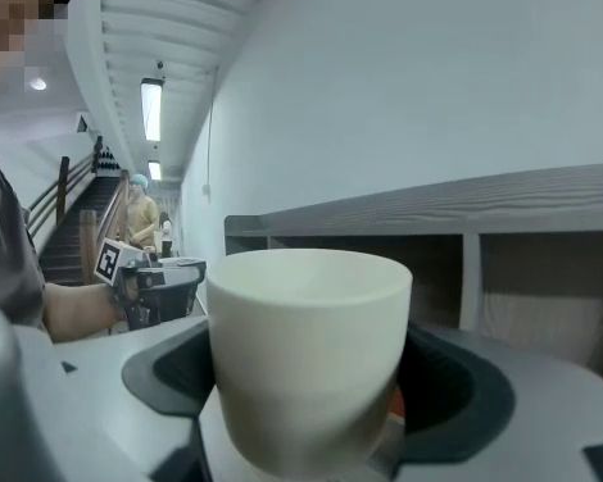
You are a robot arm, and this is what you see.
<question>Estimate the camera's range to the surface at x=427, y=127.</question>
<answer>about 23.6 centimetres</answer>
<question>How far away from the viewer does the surface at x=291, y=137 sit?</question>
<answer>about 52.0 centimetres</answer>
<question>Identify the one closer to the camera: the surface at x=316, y=308 or the surface at x=236, y=222.</question>
<answer>the surface at x=316, y=308</answer>
<question>Along the viewing direction, how far away is the surface at x=382, y=340?</question>
<answer>about 6.7 centimetres</answer>
<question>Tell me the distance from the camera to the surface at x=126, y=190.</question>
<answer>about 320.8 centimetres</answer>
<question>what depth is the surface at x=272, y=204 at</question>
<answer>about 63.2 centimetres</answer>
<question>Compute the norm of the vector from the surface at x=236, y=222 to the surface at x=427, y=127.</question>
<answer>about 57.8 centimetres</answer>
